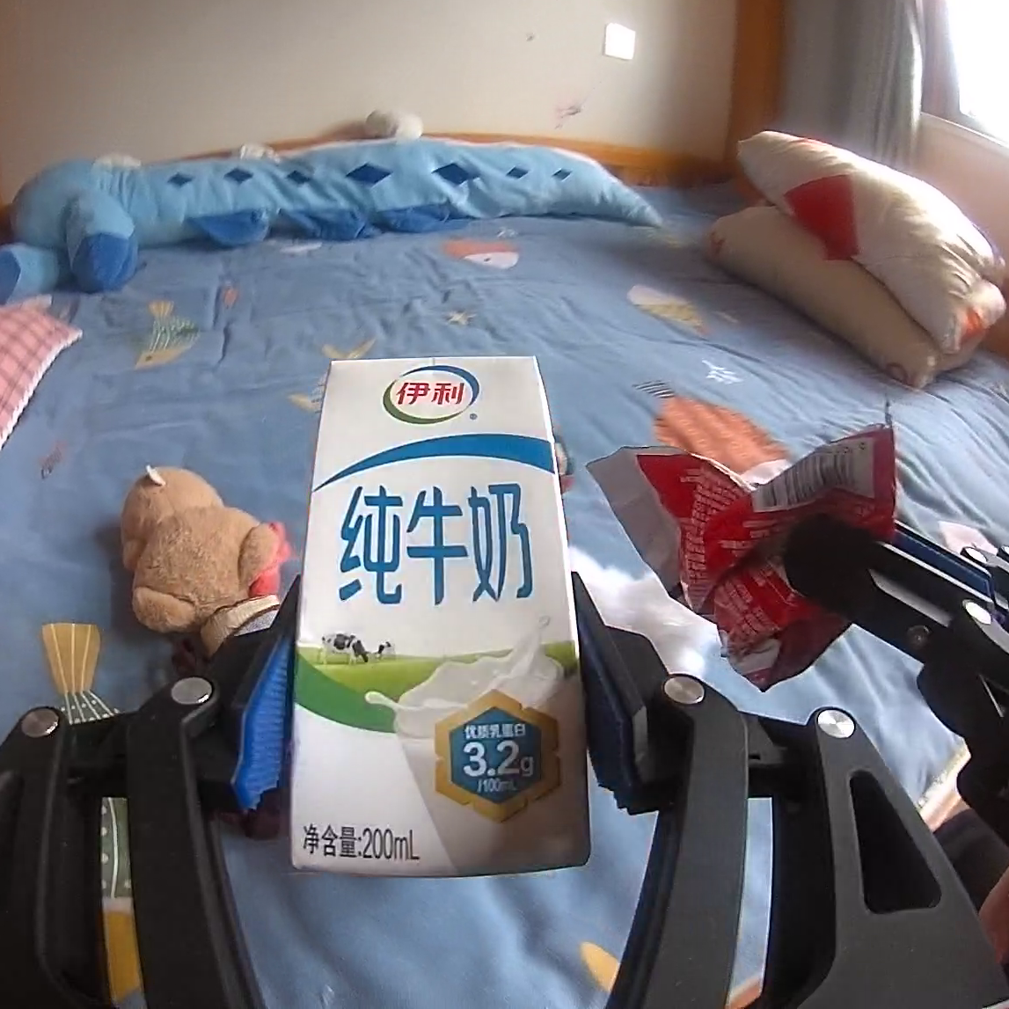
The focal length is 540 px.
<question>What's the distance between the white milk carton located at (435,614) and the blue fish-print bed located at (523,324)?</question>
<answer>61.5 centimetres</answer>
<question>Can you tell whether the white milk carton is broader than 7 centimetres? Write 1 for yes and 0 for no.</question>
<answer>0</answer>
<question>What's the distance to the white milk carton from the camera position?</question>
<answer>9.5 centimetres</answer>
